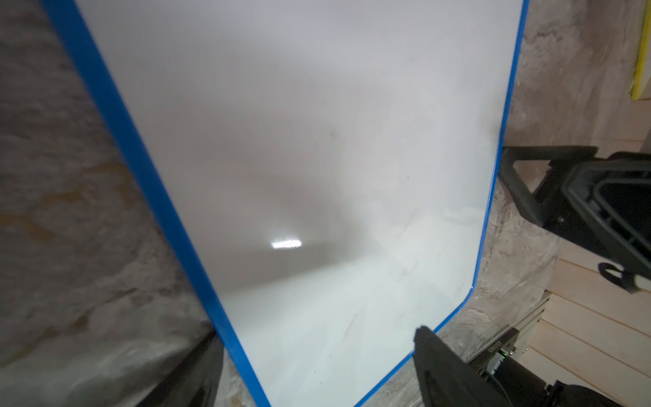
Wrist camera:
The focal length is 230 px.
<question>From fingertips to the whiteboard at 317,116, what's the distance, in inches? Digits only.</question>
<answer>3.3</answer>
